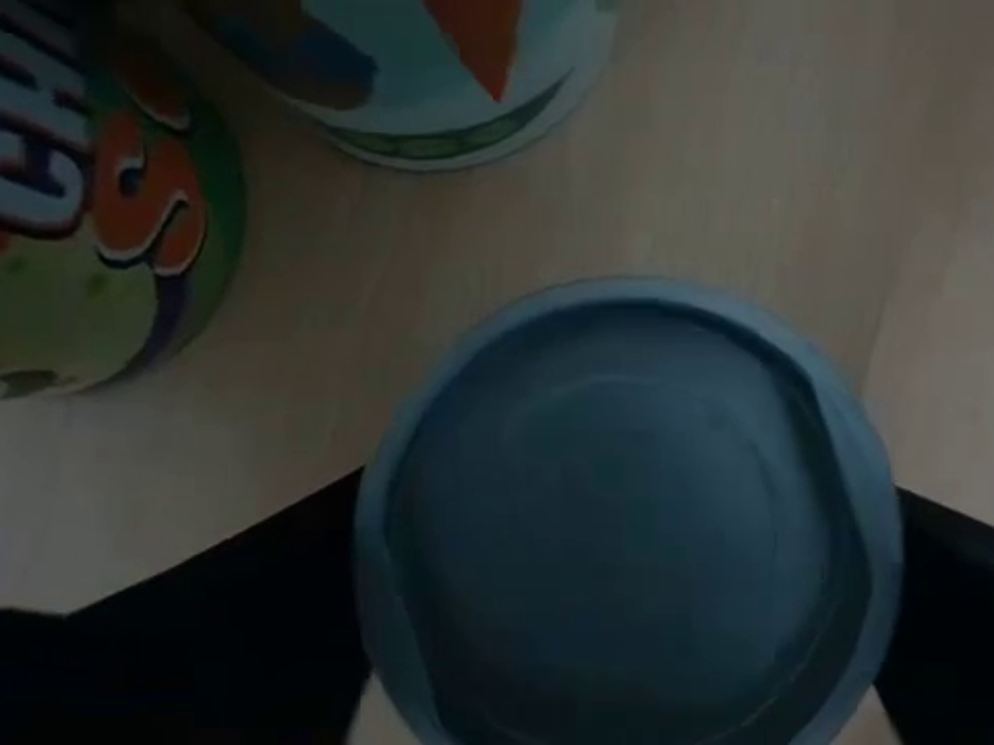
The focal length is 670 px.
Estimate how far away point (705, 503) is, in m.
0.085
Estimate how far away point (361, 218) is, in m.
0.108
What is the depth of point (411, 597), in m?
0.082
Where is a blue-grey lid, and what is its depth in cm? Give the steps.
Location: (630, 514)
Edge pixels: (359, 512), (897, 512)
Apparent size = 897 − 359 = 538 px
True size ≈ 6.5 cm
Distance = focal length × true size ÷ apparent size = 670 × 6.5 ÷ 538 = 8.1 cm
